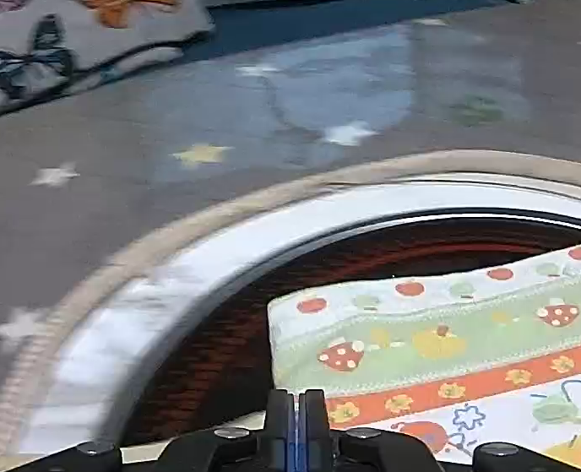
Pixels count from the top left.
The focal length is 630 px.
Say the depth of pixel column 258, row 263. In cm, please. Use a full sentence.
Along the camera's viewing axis, pixel column 258, row 263 is 24.0 cm out.
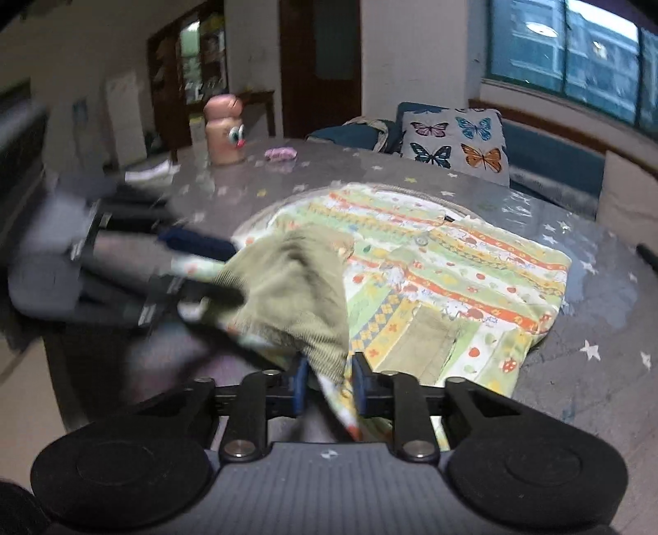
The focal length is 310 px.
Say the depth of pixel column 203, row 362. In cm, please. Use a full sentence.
Along the camera's viewing axis, pixel column 203, row 362 is 20.2 cm out.
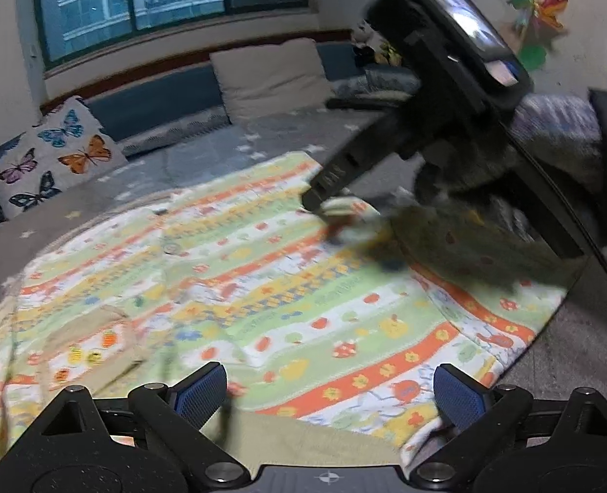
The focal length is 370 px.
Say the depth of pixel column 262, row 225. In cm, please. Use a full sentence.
Along the camera's viewing axis, pixel column 262, row 225 is 30.2 cm out.
